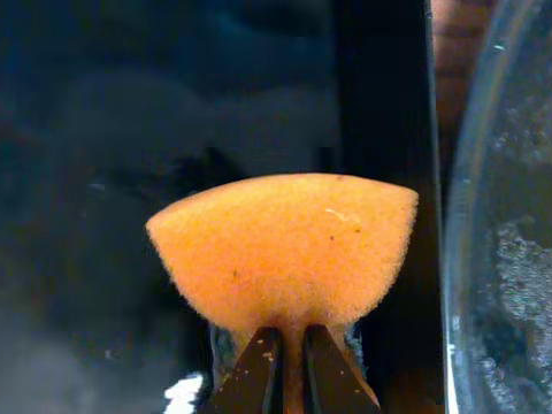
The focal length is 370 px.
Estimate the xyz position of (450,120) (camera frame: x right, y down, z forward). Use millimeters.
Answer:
(58, -29, 121)

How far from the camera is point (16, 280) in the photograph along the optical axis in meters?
0.11

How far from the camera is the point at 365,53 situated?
113 millimetres

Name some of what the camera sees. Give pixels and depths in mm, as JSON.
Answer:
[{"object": "orange sponge", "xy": [284, 247], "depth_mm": 88}]

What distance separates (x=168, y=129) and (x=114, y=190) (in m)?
0.02

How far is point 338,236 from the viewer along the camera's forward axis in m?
0.09

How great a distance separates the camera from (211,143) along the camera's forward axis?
0.11m

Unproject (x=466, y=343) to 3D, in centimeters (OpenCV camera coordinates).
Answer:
(6.2, 4.4, 11.8)

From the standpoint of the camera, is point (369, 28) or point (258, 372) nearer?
point (258, 372)

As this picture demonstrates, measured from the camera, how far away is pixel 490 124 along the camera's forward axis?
11.4cm

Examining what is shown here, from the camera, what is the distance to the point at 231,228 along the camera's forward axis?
90 millimetres

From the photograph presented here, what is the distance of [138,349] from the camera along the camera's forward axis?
112mm

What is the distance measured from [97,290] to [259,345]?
0.06 m

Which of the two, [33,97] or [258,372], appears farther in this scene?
[33,97]

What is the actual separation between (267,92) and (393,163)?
4.4 cm

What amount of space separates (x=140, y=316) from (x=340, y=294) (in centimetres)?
6.1

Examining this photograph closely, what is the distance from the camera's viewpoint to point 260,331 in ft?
0.28
